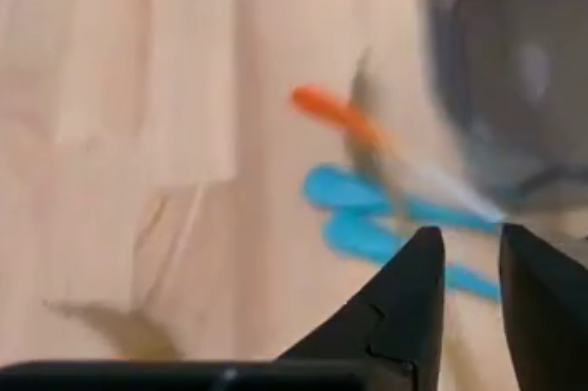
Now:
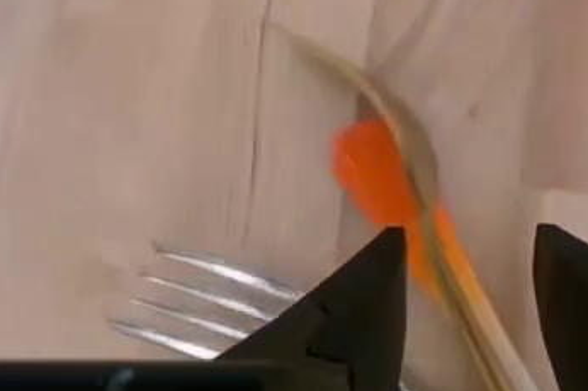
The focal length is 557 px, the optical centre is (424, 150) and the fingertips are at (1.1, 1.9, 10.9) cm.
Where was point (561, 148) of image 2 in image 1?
[258, 322]
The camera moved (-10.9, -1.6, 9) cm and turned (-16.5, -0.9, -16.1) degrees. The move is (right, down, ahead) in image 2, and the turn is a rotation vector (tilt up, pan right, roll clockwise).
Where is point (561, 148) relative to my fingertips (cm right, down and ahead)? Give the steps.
Match in image 1: (258, 322)
Lens distortion: small
Corrected for the turn = (258, 322) rotated by (16.5, 0.9, 16.1) degrees = (255, 109)
Shift in x = 255 - 561 = -306 px
Pixels from centre = 255 - 424 = -169 px
Depth = (focal length * move right - pixels from centre * move ahead) / shift = (557 * (-10.9) - (-169) * 9) / (-306) = (-6071.3 - (-1521)) / (-306) = -4550.3 / (-306) = 14.9 cm
Right of the camera = (x - centre x) * depth / focal length = (561 - 424) * 14.9 / 557 = 3.7 cm
Down from the camera = (y - centre y) * depth / focal length = (148 - 150) * 14.9 / 557 = -0.1 cm
From the fingertips = (right, down, depth) - fingertips = (3.7, -0.1, 14.9) - (1.1, 1.9, 10.9) = (2.6, -2.0, 4.0) cm
Would the fingertips close on that exact spot? no
